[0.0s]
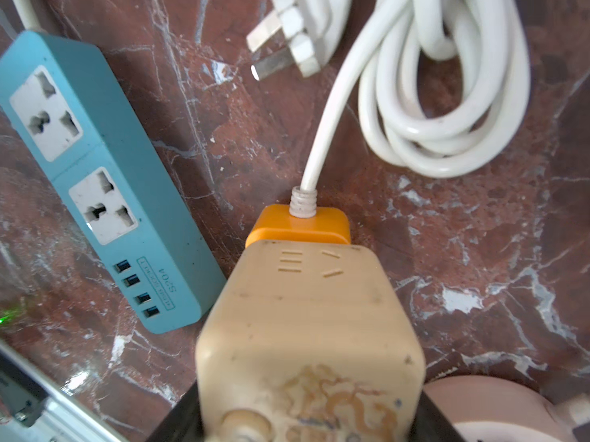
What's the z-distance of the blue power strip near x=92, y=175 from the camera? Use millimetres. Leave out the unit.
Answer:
147
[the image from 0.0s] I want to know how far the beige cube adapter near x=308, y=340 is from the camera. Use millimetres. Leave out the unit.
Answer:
60
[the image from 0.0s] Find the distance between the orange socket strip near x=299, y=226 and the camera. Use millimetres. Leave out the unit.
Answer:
117
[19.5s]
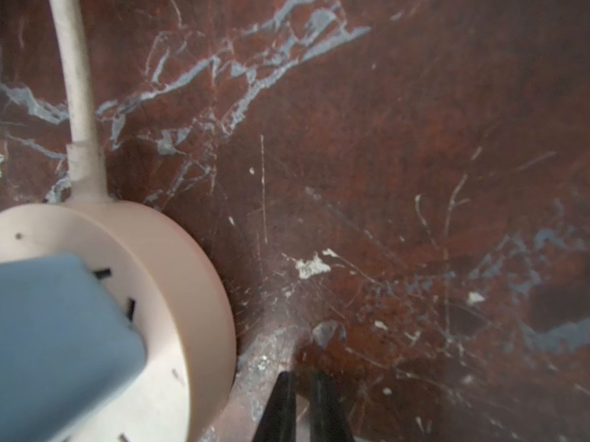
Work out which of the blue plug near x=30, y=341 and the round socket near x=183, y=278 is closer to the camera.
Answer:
blue plug
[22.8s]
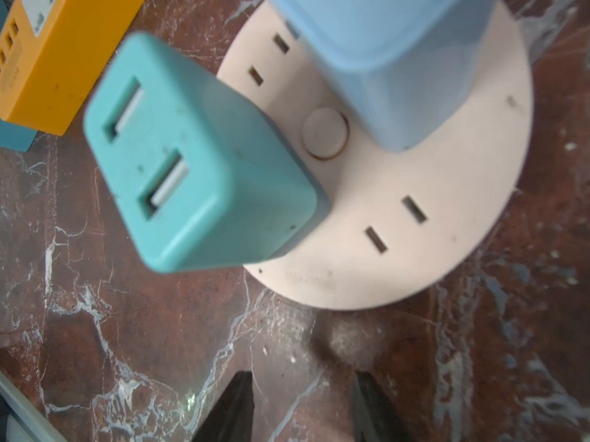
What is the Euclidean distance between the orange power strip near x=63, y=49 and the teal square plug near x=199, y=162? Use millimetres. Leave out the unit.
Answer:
192
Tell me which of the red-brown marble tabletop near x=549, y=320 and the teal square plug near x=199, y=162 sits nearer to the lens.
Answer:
teal square plug
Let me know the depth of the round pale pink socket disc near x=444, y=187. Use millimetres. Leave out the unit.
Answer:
73
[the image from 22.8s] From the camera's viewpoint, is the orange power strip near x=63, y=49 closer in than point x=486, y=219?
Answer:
No.
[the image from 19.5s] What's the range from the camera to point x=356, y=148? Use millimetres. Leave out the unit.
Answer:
88
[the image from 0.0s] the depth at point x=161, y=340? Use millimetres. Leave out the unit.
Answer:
221
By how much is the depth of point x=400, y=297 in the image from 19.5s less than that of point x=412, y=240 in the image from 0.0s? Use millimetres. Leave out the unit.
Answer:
56
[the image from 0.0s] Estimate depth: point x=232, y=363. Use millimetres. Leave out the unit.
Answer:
60
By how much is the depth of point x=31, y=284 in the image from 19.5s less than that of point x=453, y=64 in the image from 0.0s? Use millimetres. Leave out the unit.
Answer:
52
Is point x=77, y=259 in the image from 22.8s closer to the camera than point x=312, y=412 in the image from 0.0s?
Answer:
No.
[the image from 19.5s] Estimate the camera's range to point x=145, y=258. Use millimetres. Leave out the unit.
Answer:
80
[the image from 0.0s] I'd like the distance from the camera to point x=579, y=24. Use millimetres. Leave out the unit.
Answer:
103
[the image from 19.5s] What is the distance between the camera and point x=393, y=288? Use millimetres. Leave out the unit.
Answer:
88
